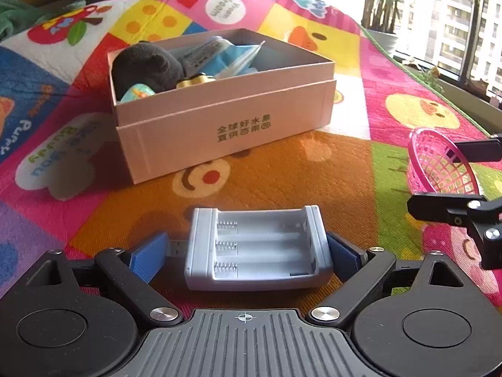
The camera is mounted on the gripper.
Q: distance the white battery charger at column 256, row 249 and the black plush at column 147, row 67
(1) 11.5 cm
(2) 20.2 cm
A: (2) 20.2 cm
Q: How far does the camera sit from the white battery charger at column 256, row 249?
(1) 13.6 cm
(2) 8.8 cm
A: (1) 13.6 cm
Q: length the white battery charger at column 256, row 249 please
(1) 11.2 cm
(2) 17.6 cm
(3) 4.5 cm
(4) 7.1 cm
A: (4) 7.1 cm
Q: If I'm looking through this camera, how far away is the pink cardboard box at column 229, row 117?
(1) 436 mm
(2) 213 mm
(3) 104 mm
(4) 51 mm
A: (2) 213 mm
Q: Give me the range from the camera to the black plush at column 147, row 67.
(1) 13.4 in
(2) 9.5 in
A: (2) 9.5 in
